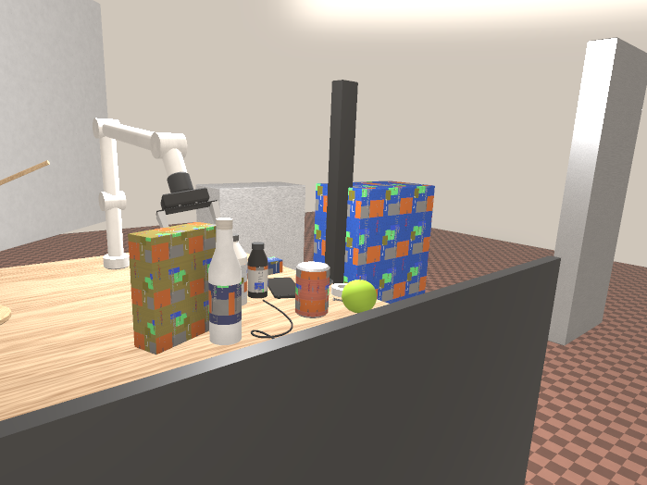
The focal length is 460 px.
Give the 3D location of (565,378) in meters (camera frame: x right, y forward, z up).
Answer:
(1.115, 2.141, -0.627)

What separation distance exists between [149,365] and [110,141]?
0.74m

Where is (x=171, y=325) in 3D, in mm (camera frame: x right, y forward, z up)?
(-272, 817, -148)

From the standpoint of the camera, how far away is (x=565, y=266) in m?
2.45

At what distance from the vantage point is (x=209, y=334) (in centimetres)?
86.0

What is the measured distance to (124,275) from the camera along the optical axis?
4.109 ft

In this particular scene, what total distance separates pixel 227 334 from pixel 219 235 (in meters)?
0.18

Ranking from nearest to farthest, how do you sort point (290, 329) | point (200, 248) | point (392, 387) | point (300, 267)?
point (392, 387) < point (200, 248) < point (290, 329) < point (300, 267)

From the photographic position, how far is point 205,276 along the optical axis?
2.871 ft

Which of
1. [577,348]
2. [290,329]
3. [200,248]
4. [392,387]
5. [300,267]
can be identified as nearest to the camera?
[392,387]

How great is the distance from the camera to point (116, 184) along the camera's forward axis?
1276mm

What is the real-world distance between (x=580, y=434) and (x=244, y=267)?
1467mm

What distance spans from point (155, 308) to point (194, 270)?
0.340ft

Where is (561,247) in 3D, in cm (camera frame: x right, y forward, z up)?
(125.1, 245.8, -2.8)

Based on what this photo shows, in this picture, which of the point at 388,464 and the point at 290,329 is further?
the point at 290,329

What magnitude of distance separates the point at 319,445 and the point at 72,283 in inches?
37.21

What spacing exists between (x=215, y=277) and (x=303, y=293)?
0.751 feet

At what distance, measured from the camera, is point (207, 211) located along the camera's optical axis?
2.61m

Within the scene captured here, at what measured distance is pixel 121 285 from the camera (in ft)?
3.82

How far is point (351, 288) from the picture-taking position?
3.332 ft

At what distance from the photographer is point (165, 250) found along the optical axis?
30.77 inches

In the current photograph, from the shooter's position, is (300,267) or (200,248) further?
(300,267)
